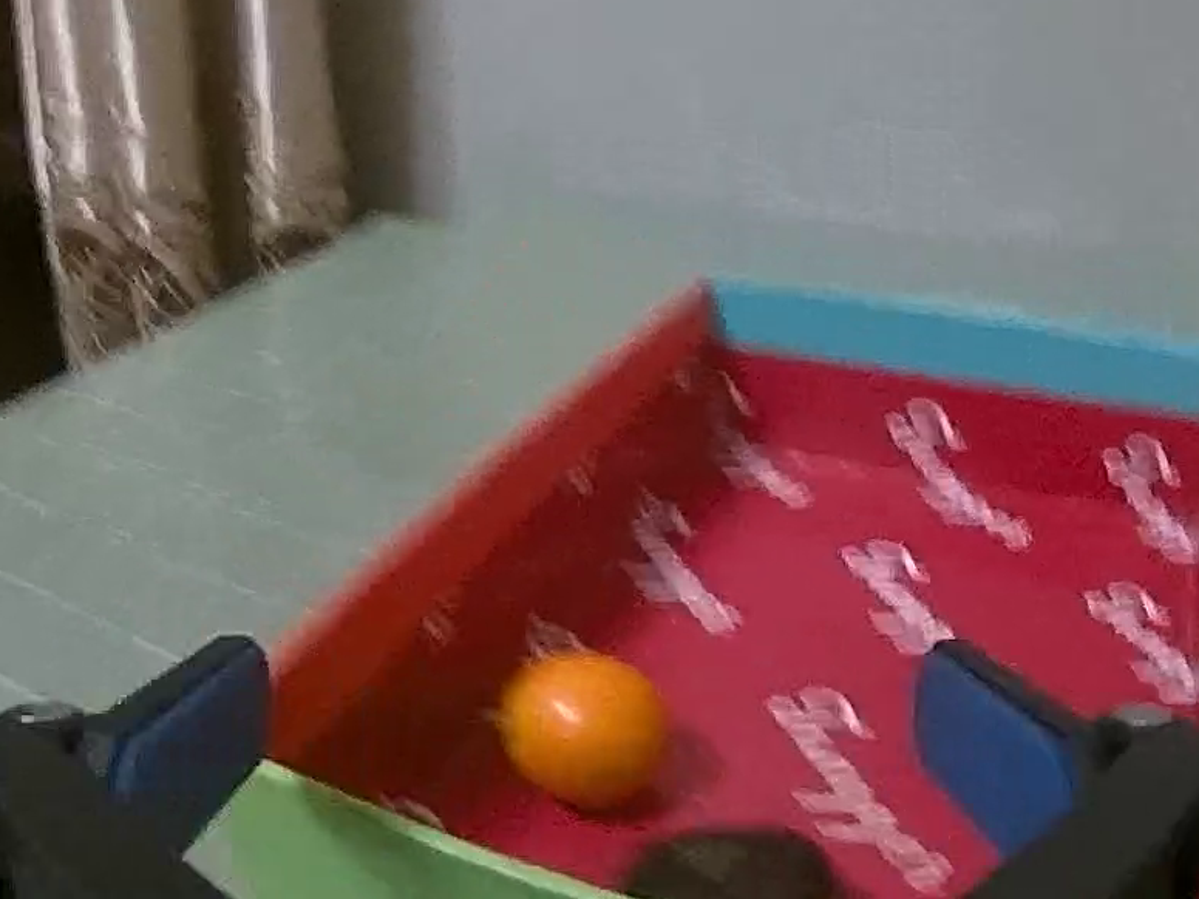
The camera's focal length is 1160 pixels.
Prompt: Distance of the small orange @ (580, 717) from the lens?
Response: approximately 21.6 cm

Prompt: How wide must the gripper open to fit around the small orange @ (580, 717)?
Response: approximately 3.4 cm

